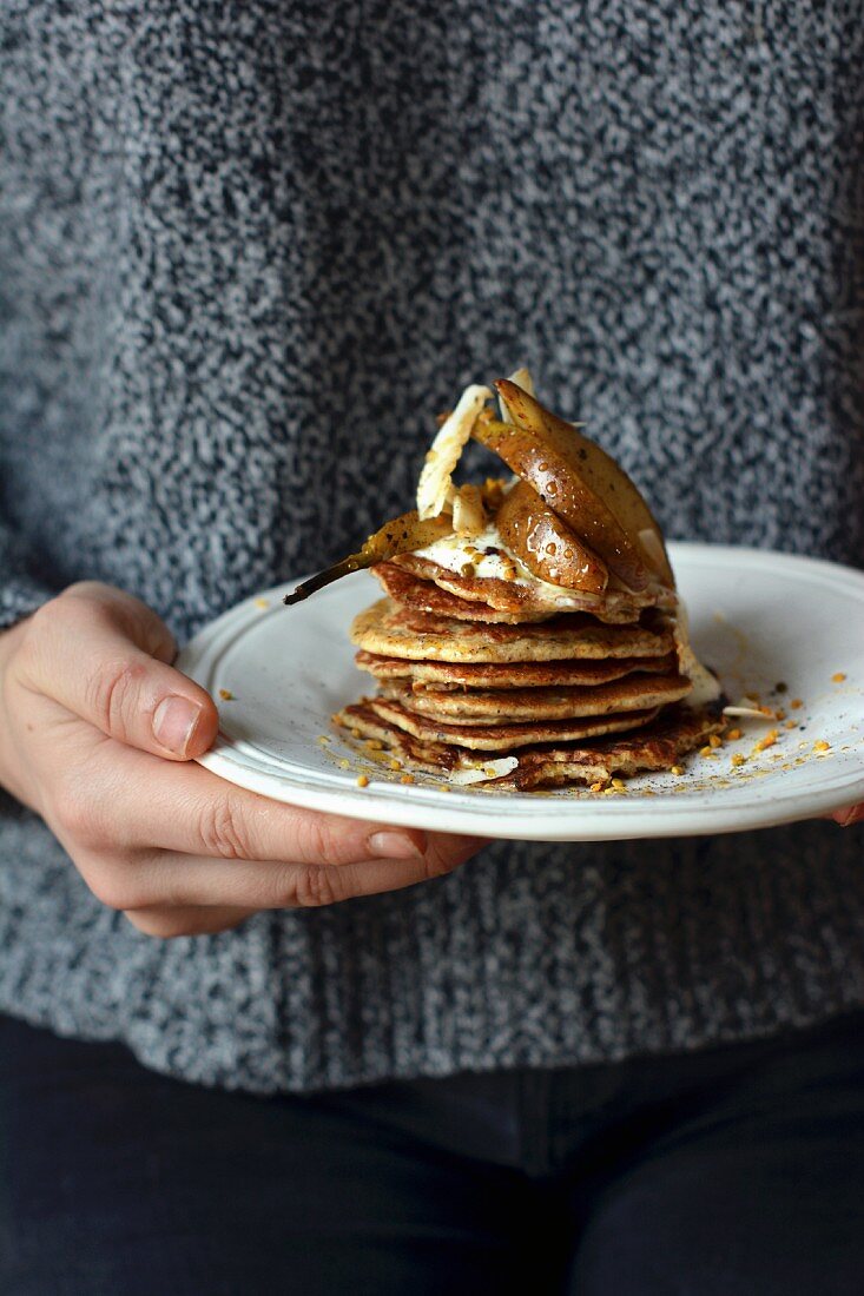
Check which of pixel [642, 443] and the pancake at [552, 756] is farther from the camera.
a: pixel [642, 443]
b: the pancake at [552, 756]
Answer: a: pixel [642, 443]
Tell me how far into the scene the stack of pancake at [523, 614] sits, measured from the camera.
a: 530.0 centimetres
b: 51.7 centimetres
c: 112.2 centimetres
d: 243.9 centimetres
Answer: b: 51.7 centimetres
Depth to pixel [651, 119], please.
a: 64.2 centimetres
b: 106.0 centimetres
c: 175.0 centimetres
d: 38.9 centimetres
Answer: a: 64.2 centimetres
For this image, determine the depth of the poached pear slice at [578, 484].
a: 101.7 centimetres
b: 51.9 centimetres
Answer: b: 51.9 centimetres
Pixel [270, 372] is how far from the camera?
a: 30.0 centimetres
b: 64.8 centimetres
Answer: b: 64.8 centimetres
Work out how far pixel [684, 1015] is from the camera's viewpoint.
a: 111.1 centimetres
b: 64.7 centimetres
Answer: b: 64.7 centimetres
